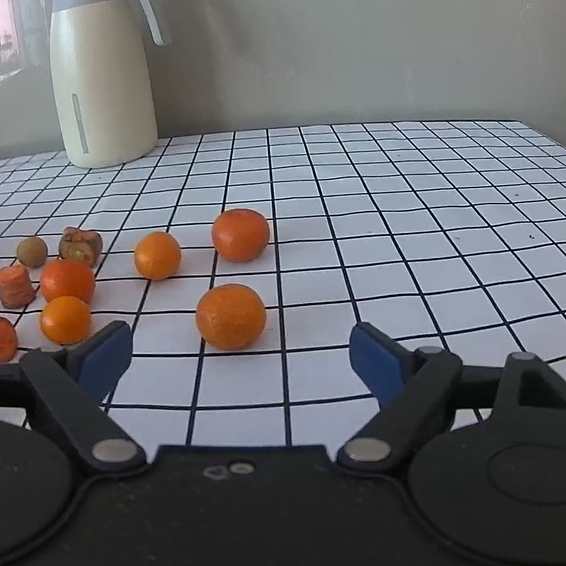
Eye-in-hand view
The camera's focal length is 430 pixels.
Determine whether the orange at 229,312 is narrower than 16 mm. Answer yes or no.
No.
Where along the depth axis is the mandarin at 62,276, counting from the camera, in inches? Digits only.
10.8
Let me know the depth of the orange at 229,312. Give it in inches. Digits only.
9.1
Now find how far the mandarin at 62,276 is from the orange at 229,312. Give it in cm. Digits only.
12.3
